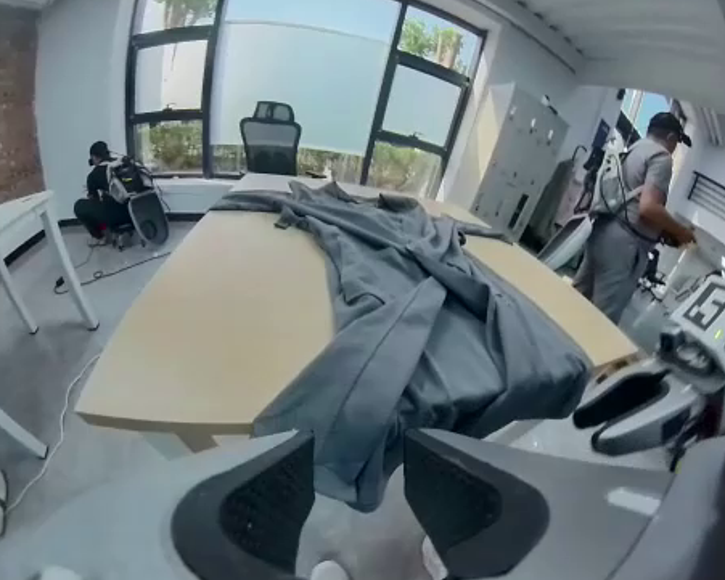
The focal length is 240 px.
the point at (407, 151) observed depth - 2.529 metres
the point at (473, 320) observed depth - 0.337 metres
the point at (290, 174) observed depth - 1.947 metres
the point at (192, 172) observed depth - 2.146 metres
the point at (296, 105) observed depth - 2.058 metres
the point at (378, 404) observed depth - 0.178 metres
